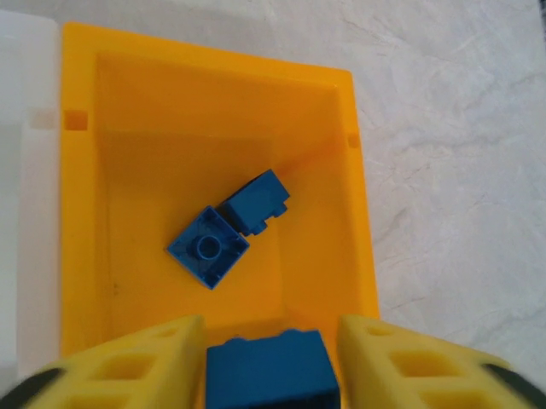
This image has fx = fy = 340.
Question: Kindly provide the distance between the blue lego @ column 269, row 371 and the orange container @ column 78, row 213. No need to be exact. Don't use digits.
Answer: seventy-four millimetres

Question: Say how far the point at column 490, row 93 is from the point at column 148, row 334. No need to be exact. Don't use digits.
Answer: three hundred seventy-nine millimetres

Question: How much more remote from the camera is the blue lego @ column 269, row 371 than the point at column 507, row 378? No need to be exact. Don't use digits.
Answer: twenty-one millimetres

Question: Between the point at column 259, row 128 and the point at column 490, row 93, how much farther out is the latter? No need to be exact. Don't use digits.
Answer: one hundred thirty-three millimetres

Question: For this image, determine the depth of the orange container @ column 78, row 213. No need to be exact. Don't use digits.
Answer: one hundred four millimetres

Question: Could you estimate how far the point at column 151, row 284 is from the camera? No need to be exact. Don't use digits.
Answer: one hundred seventy-nine millimetres

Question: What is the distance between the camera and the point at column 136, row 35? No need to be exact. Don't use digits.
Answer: one hundred eighteen millimetres

